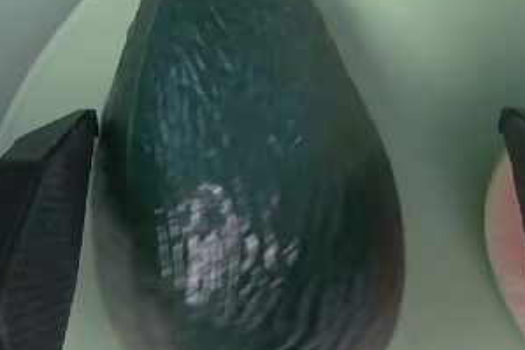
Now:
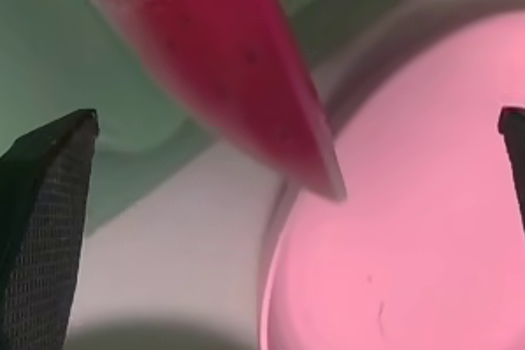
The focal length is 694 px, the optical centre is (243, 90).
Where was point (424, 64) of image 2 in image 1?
out of view
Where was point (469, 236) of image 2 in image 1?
out of view
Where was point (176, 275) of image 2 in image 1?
out of view
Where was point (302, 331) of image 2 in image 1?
out of view
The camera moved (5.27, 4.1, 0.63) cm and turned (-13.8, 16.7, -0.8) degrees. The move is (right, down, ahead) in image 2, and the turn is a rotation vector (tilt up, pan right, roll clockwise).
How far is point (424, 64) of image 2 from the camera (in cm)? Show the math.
Same point in image 1: out of view, so can't triangulate
Depth by eye ≈ 25.0 cm
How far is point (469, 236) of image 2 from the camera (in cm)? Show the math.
Same point in image 1: out of view, so can't triangulate
Depth by eye ≈ 28.7 cm
